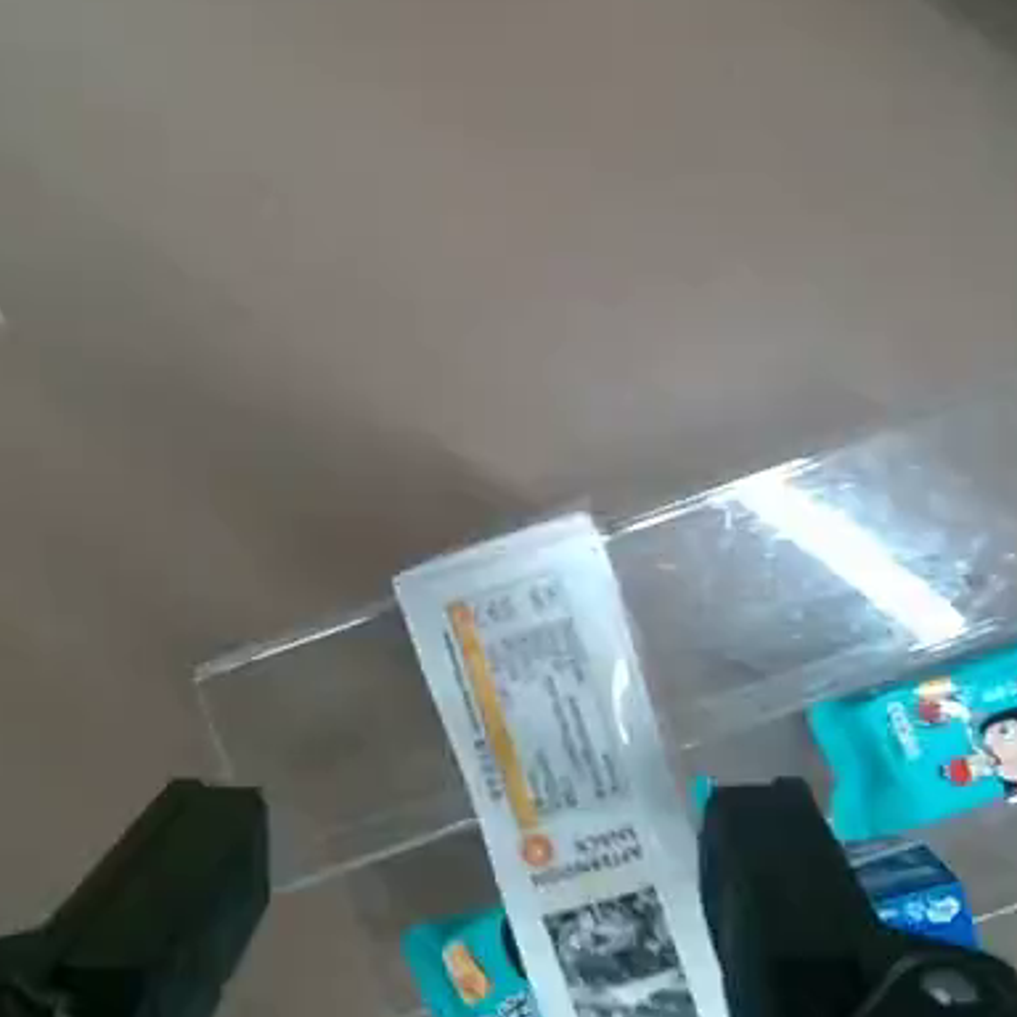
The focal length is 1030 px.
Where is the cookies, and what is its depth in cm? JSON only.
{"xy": [554, 827], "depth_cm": 17.1}
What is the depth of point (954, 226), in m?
0.475
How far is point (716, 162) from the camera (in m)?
0.478
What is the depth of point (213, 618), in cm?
48.6
